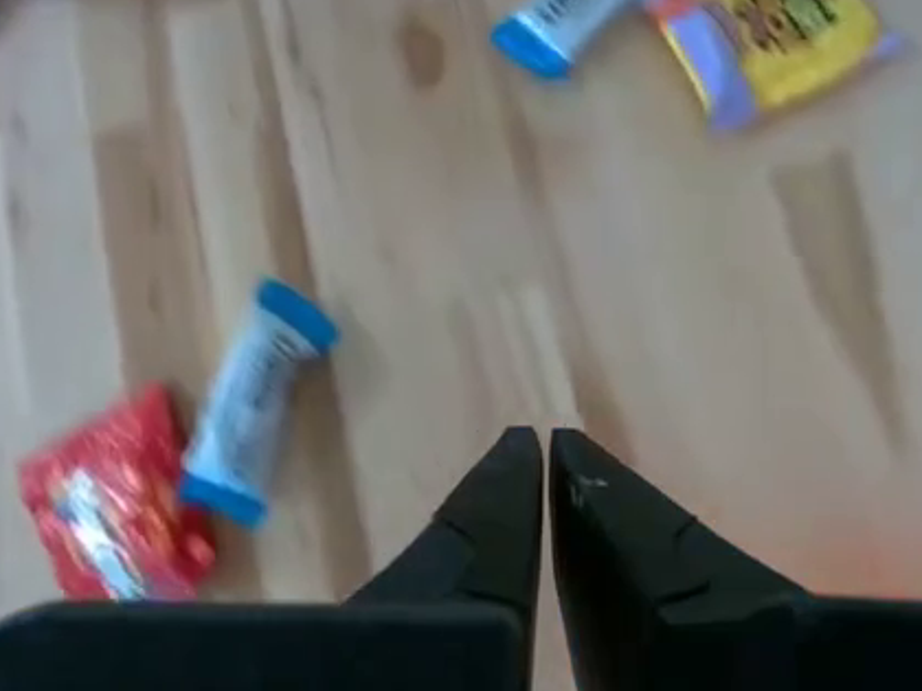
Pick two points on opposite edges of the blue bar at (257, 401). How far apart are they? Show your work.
True size: about 8.7 cm
Opposite edges: (212, 512), (301, 294)
Size in the image = sqrt((301 - 212)^2 + (512 - 294)^2) = 235 px
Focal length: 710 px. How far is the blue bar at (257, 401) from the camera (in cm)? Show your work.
Distance from the camera = focal length * true size / size in the image = 710 * 8.7 / 235 = 26.3 cm
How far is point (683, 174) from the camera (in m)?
0.28
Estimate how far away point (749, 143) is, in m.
0.27
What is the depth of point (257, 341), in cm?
26.1
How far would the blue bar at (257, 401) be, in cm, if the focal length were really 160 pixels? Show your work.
Distance from the camera = focal length * true size / size in the image = 160 * 8.7 / 235 = 5.9 cm
